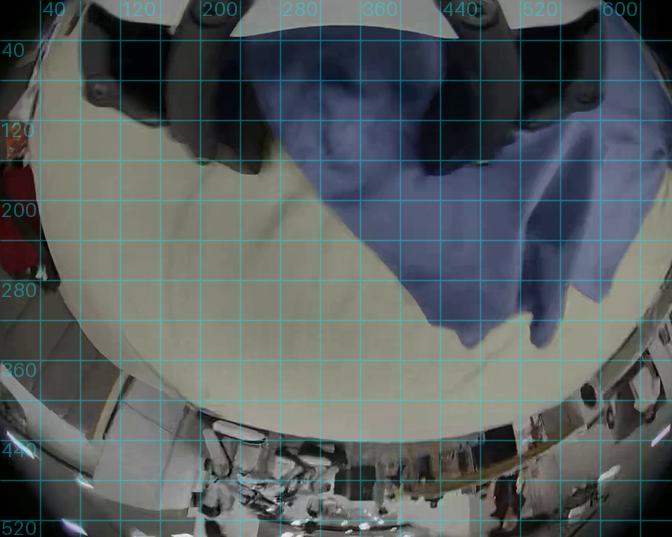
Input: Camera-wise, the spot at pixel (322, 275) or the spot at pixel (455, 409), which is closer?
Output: spot at pixel (322, 275)
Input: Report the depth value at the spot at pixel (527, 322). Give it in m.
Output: 0.164
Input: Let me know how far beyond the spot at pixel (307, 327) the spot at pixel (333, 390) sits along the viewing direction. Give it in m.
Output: 0.075
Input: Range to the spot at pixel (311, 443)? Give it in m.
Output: 2.414
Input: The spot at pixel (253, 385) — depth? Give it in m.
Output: 0.264
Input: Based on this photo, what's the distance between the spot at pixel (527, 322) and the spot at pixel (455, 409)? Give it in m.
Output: 0.271
